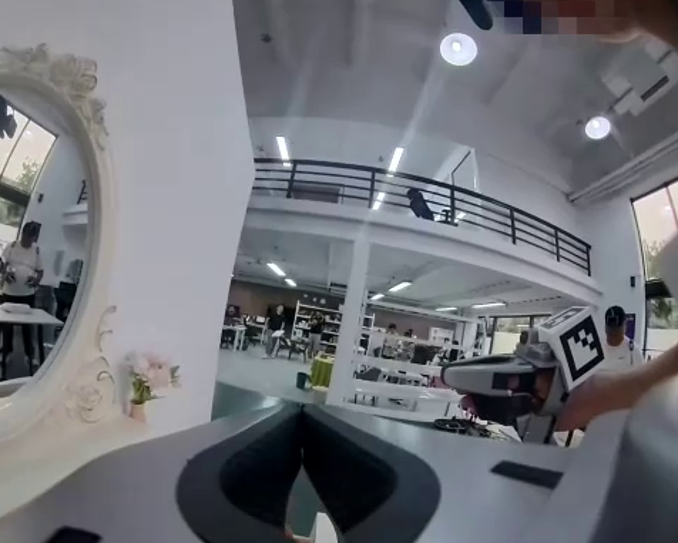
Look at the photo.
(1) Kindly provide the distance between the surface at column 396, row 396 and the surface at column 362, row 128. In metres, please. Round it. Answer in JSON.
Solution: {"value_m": 4.9}
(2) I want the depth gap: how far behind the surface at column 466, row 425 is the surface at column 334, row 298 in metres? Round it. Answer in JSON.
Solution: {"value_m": 3.3}
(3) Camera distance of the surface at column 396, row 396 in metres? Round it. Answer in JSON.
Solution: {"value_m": 3.1}
